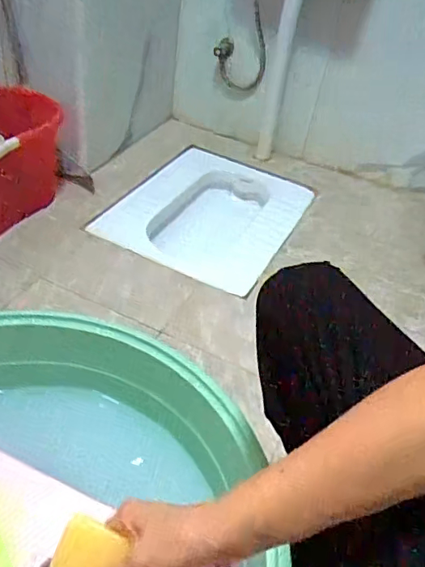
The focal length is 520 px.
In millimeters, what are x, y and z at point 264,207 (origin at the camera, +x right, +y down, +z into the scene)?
(164, -240, 1642)

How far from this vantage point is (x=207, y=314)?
47.23 inches

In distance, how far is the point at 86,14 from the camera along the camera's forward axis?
140.8 centimetres

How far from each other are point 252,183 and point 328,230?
33.2 cm

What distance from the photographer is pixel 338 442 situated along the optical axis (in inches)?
15.30

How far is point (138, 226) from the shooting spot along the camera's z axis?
1350 millimetres

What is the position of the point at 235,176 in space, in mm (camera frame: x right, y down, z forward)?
(75, -342, 1665)

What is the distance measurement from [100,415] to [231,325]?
432 mm

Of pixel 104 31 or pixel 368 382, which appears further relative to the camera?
pixel 104 31

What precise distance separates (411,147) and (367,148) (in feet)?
0.494

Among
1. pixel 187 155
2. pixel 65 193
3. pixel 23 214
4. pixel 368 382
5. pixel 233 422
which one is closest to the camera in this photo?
pixel 368 382

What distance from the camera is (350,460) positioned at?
381 millimetres

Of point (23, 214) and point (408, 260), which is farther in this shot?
point (408, 260)

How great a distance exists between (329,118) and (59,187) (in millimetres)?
978

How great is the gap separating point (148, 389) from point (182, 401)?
0.062 m

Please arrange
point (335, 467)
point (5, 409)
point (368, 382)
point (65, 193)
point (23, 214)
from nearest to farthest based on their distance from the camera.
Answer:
point (335, 467) < point (368, 382) < point (5, 409) < point (23, 214) < point (65, 193)

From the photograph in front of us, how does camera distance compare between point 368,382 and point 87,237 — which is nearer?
point 368,382

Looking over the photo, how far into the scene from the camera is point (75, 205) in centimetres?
137.3

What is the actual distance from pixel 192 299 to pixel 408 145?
1078 millimetres

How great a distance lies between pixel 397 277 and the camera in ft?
4.318

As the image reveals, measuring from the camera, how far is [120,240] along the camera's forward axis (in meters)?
1.316

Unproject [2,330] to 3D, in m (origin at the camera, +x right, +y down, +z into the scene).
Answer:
(-0.310, 0.069, 0.776)

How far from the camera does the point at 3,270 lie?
1133 millimetres
